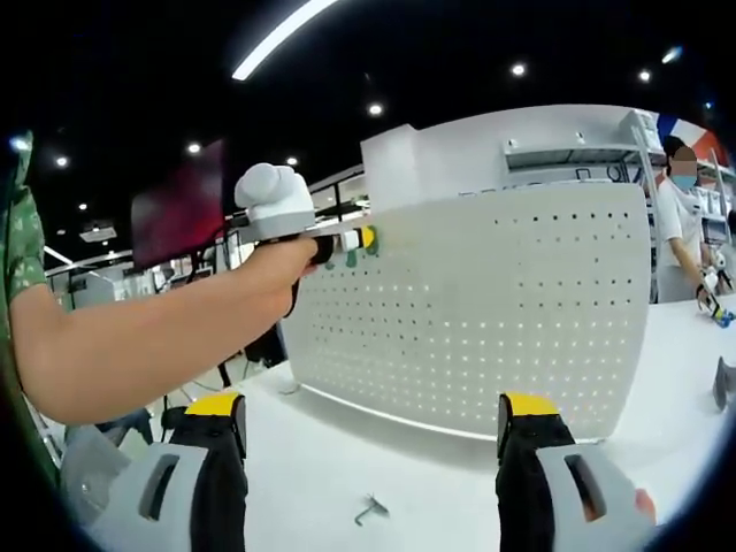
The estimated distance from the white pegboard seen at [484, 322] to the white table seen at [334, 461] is 31.6 cm.
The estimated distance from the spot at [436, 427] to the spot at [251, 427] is 37.4 cm.
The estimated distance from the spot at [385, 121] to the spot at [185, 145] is 288.1 cm.
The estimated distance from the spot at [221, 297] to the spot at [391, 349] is 28.4 cm.
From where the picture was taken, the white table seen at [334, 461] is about 31.4 cm away.
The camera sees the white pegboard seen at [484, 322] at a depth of 29.0 cm.
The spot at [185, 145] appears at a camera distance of 224.1 cm.
